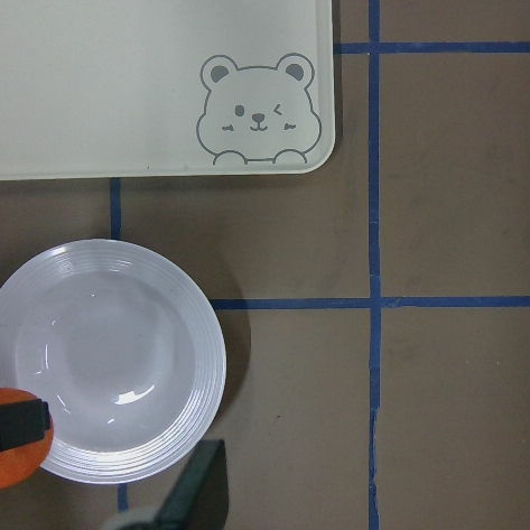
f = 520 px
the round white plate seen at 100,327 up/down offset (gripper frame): down: 4.1 centimetres
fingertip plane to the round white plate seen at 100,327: 32.7 centimetres
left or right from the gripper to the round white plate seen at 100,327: left
